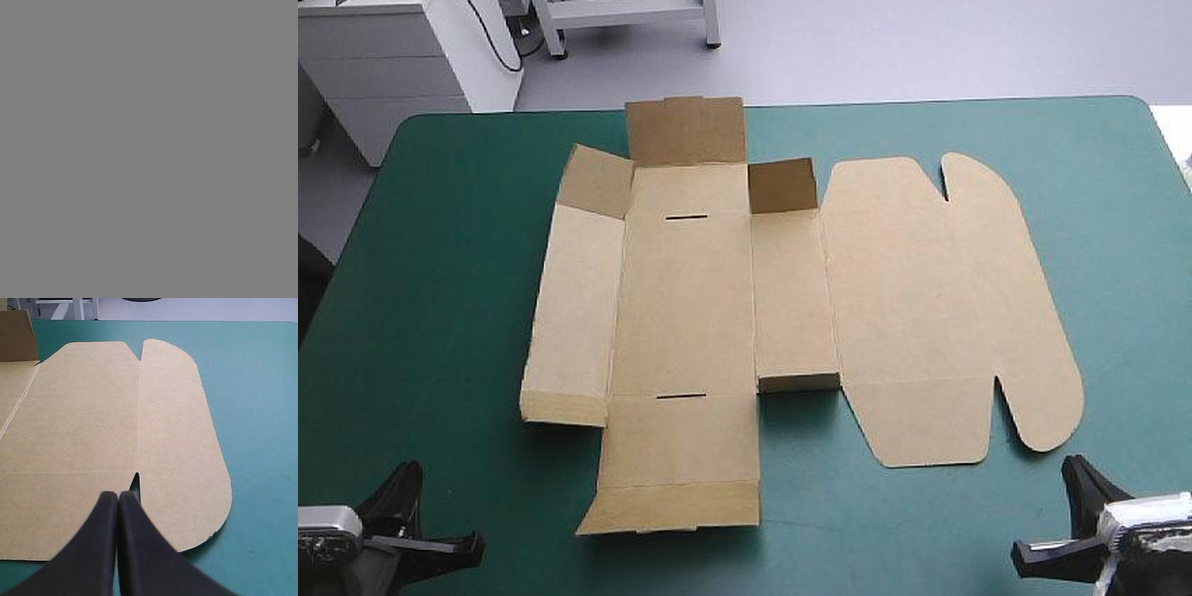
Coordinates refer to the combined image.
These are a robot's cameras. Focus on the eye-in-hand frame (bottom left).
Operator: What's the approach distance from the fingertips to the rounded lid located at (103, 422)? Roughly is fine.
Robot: around 30 cm
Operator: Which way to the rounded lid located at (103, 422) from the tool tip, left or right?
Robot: left
